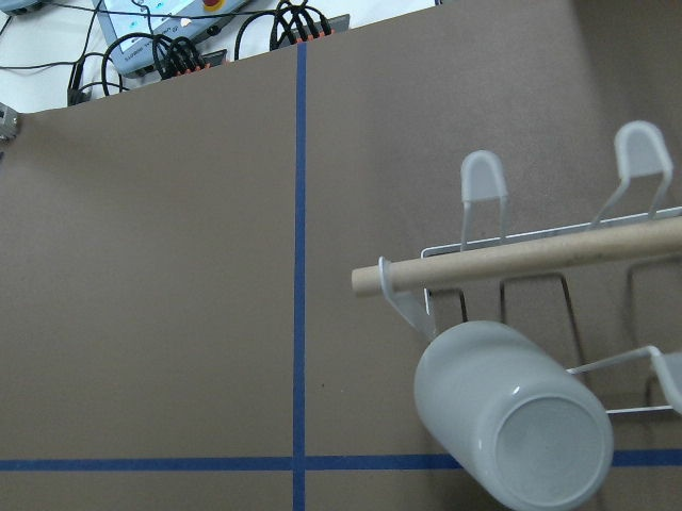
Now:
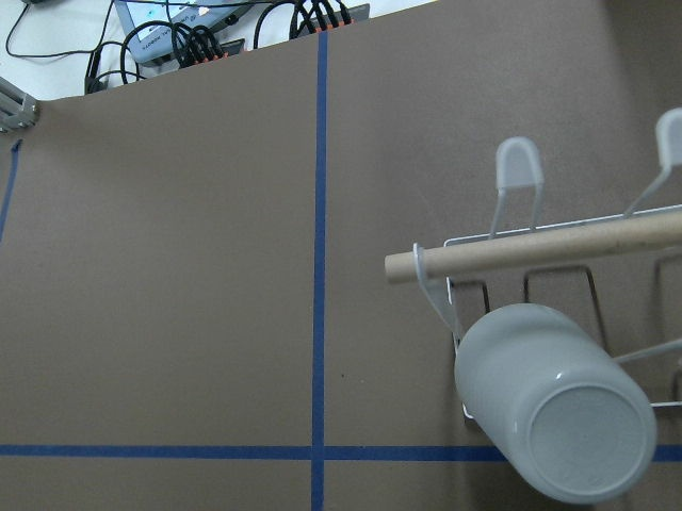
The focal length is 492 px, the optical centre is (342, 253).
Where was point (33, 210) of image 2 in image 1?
[15, 223]
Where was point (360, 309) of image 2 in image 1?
[340, 318]
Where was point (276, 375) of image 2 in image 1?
[257, 386]
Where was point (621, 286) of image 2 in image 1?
[595, 293]
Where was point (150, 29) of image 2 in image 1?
[132, 40]
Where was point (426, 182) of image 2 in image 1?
[404, 192]
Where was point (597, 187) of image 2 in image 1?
[570, 195]
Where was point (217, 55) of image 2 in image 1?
[200, 66]
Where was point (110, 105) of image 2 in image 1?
[92, 117]
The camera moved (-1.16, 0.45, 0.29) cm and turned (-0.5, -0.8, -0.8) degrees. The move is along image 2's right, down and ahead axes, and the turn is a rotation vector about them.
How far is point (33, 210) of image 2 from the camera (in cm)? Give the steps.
Match in image 1: (15, 223)
Lens distortion: small
Without the rotation = (15, 223) rotated by (0.5, 0.8, 0.8) degrees = (25, 215)
Disparity in x = 25 - 33 = -8 px, too small to triangulate
Depth by eye ≈ 55.9 cm
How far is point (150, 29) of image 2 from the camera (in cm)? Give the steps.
Match in image 1: (132, 40)
Lens distortion: small
Without the rotation = (132, 40) rotated by (0.5, 0.8, 0.8) degrees = (142, 33)
Disparity in x = 142 - 150 = -8 px, too small to triangulate
Depth by eye ≈ 68.8 cm
